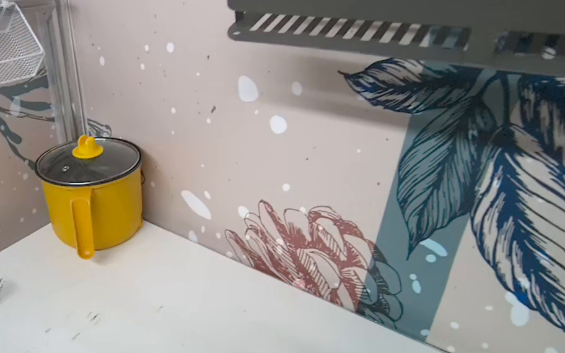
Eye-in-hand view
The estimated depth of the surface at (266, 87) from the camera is 58 centimetres.
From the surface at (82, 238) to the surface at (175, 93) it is 25 centimetres.
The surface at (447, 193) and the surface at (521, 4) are 26 centimetres apart.
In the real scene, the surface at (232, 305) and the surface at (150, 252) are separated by 17 centimetres, point to point.
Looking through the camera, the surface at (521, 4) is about 31 centimetres away.
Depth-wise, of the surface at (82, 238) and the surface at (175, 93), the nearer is the surface at (82, 238).
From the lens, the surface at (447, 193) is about 53 centimetres away.
